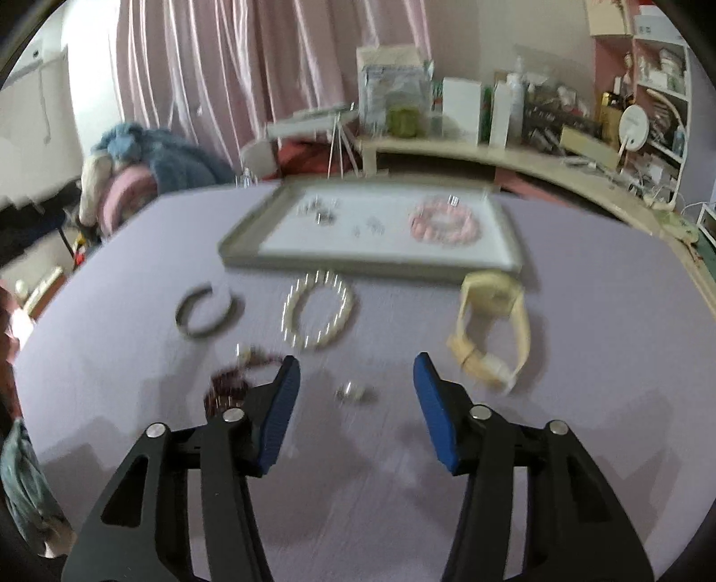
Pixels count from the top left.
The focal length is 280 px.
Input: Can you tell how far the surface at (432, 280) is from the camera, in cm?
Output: 23.0 centimeters
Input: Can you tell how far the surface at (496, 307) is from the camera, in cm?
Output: 19.0 centimeters
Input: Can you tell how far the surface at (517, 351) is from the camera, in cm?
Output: 17.5 centimeters
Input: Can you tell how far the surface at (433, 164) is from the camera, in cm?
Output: 70.6 centimeters
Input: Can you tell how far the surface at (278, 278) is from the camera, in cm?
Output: 25.9 centimeters
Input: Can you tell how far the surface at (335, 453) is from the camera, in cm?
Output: 14.0 centimeters
